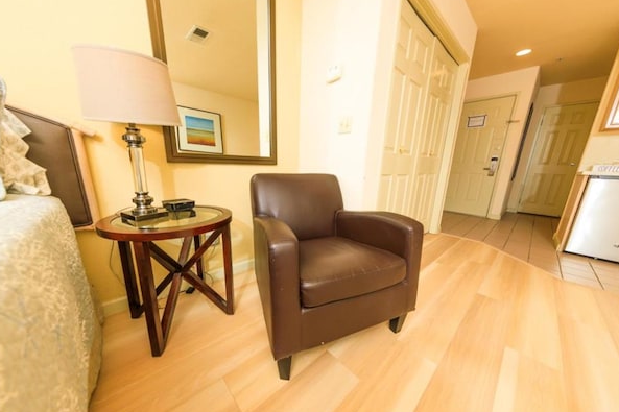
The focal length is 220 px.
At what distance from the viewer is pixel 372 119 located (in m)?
1.34

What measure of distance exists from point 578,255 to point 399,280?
2577 mm

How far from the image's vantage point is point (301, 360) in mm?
898

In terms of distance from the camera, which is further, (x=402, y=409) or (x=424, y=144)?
(x=424, y=144)

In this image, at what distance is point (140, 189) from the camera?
0.94 metres

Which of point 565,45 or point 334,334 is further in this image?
point 565,45

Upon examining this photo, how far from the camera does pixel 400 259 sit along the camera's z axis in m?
0.94

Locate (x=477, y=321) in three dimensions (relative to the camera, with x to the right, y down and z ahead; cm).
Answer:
(91, 63, 114)

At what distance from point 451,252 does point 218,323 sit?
2.07 meters

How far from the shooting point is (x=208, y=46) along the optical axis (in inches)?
49.4

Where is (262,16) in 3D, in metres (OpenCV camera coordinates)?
(-0.30, -1.21, 1.42)

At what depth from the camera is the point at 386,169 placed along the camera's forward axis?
161 cm

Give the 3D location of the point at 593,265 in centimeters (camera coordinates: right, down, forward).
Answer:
(255, 54, 193)

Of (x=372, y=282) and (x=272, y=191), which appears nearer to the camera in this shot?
(x=372, y=282)

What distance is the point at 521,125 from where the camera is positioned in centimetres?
310

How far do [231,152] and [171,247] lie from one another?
687 mm

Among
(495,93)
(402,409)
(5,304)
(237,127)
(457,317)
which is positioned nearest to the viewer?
(5,304)

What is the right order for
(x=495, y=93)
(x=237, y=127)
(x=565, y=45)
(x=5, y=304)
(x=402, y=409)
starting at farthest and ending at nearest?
(x=495, y=93)
(x=565, y=45)
(x=237, y=127)
(x=402, y=409)
(x=5, y=304)

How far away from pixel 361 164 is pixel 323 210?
394 millimetres

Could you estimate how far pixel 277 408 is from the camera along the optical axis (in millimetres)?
716

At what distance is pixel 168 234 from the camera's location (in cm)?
79

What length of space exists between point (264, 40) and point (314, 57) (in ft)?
1.16

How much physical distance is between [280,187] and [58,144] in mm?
942
